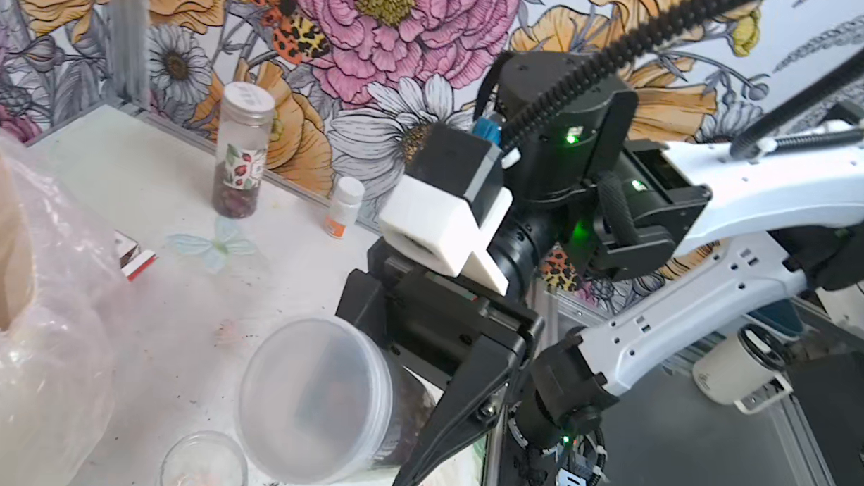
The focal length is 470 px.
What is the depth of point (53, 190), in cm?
28.9
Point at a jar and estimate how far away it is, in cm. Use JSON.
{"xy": [248, 105], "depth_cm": 58.6}
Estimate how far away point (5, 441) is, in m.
0.202
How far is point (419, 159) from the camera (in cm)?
18.3
